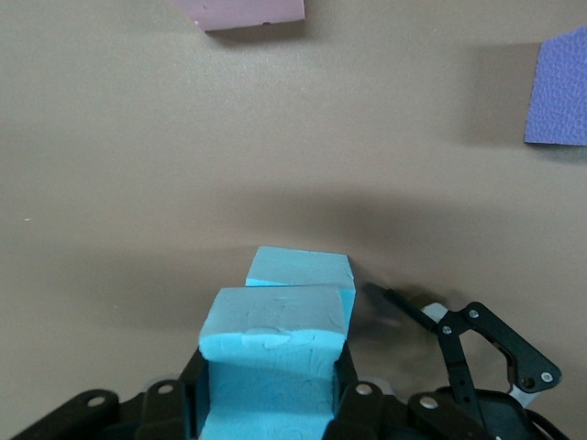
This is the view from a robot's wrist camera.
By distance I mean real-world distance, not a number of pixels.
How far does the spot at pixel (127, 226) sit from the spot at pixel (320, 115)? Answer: Around 0.156 m.
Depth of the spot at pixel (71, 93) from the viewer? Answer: Around 0.231 m.
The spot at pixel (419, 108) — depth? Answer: Around 0.226 m.
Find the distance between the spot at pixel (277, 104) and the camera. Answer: Around 0.228 m.
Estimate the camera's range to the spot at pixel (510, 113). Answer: Around 0.225 m.
